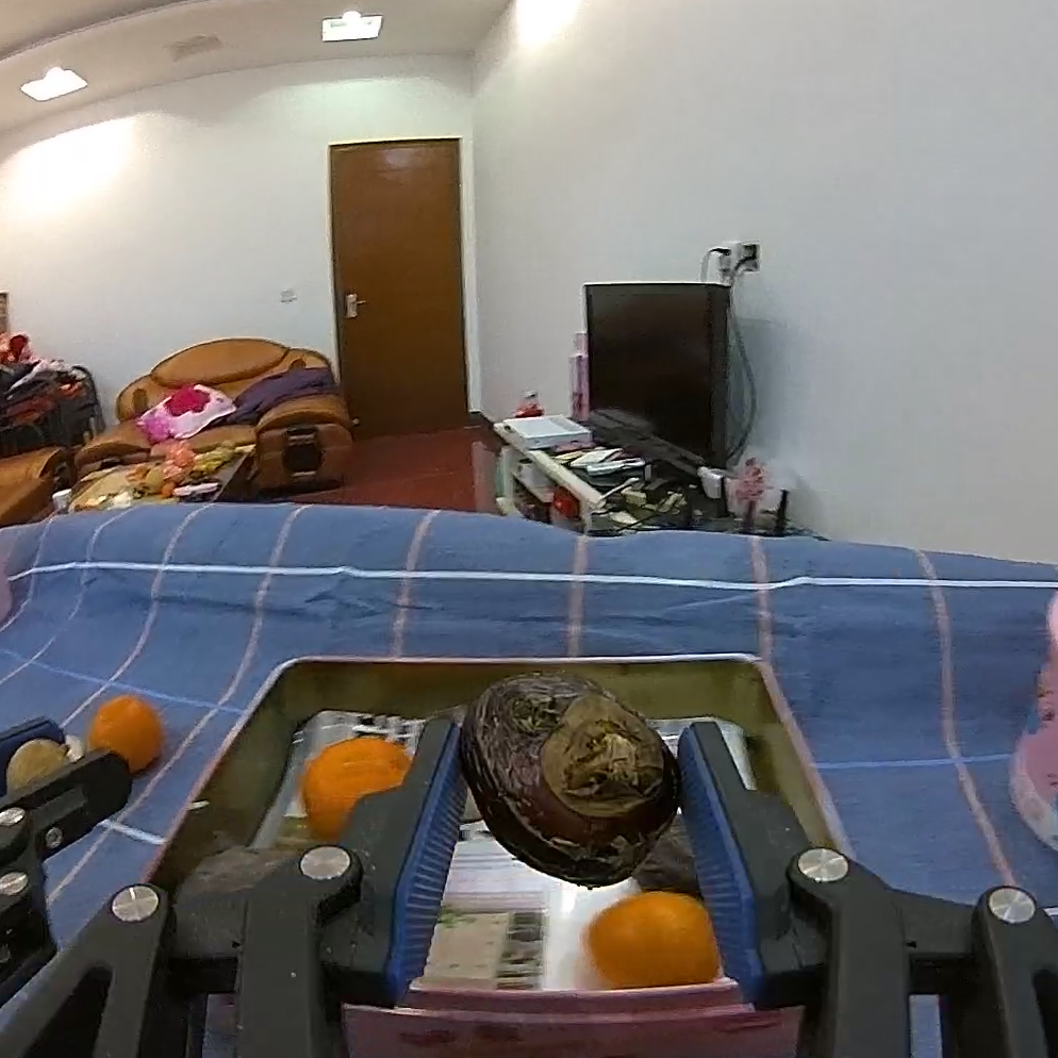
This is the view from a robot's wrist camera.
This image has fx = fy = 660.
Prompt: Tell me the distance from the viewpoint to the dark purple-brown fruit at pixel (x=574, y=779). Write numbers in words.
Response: four inches

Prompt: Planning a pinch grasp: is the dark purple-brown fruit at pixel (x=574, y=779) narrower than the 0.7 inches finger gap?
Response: no

